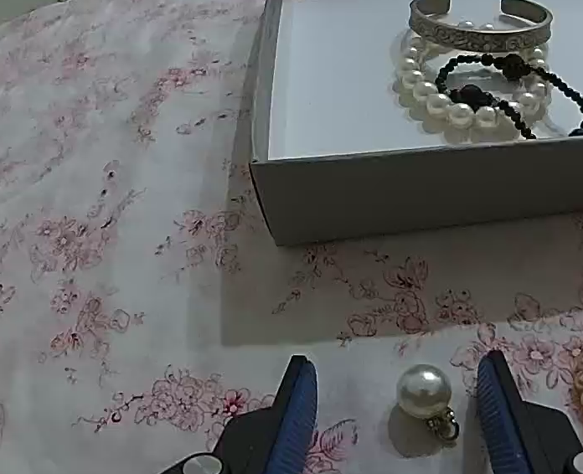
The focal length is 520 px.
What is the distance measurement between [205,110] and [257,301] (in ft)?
0.335

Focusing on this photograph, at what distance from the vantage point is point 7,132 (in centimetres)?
24.5

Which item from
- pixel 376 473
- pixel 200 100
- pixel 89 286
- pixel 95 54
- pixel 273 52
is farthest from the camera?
pixel 95 54

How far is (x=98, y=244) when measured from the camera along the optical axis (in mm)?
177

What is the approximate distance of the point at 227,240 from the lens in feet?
0.543

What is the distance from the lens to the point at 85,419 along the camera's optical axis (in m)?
0.134

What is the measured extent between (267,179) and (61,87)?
0.189 m

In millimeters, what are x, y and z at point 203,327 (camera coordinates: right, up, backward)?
(-26, -26, -146)

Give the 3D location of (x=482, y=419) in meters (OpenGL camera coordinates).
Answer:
(0.042, -0.042, -0.106)

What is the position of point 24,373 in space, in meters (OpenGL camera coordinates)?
(-0.088, -0.042, -0.148)

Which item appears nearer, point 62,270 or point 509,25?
point 62,270

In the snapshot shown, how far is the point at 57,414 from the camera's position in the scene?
0.136m

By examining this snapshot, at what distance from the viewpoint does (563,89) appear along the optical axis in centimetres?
16.7

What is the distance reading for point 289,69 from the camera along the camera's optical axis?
0.220 metres

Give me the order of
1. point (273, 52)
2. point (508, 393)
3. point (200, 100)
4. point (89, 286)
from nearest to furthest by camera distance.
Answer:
point (508, 393), point (89, 286), point (273, 52), point (200, 100)

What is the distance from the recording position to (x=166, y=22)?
28.8 centimetres

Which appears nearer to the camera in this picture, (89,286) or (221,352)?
(221,352)

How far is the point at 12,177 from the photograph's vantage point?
0.217m

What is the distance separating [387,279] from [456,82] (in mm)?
97

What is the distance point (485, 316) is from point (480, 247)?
2.3 centimetres

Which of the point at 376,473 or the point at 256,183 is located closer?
the point at 376,473

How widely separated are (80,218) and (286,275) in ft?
0.292

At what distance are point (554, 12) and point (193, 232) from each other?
212mm
